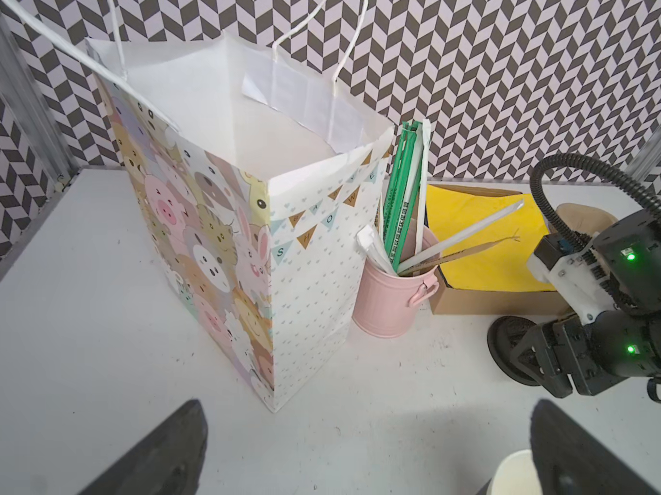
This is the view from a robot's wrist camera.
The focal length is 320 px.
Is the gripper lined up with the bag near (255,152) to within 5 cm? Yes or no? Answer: No.
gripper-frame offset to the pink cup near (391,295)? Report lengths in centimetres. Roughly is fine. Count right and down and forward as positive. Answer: (4, 14, 24)
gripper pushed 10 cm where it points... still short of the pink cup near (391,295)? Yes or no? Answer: Yes.
